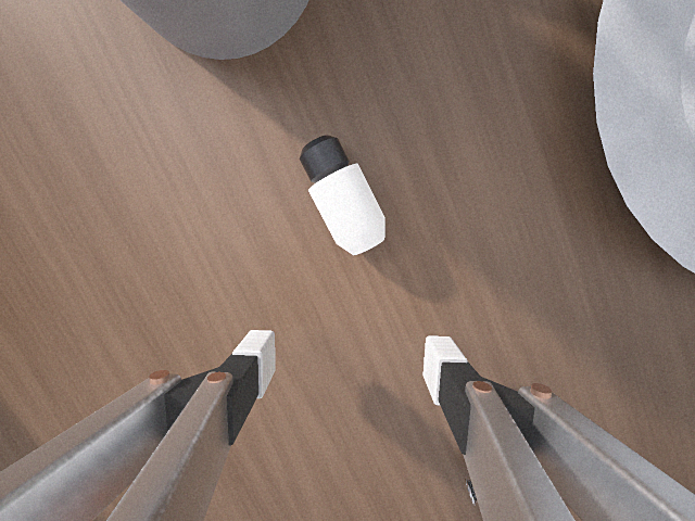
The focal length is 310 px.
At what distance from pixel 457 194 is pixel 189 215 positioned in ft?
0.371

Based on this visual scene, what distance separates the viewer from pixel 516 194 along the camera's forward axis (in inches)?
4.99

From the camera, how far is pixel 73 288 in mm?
141

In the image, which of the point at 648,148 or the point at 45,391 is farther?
the point at 45,391

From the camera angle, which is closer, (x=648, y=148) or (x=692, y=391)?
(x=648, y=148)

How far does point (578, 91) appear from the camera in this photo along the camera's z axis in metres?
0.120

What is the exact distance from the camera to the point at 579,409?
0.462 ft

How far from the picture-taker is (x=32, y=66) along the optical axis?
12.6 centimetres

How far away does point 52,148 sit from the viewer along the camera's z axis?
131mm

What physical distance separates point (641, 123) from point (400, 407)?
0.474ft

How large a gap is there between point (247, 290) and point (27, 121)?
0.114m

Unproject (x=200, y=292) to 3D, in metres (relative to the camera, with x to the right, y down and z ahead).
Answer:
(-0.066, 0.014, 0.139)

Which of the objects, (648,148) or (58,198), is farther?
(58,198)

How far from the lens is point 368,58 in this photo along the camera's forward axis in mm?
121

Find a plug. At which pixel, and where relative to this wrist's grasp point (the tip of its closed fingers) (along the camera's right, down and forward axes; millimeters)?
[342, 195], offset (-2, -58, -8)

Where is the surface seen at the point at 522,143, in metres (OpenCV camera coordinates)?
(0.069, -0.046, 0.123)

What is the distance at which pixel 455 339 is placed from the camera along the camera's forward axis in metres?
0.138
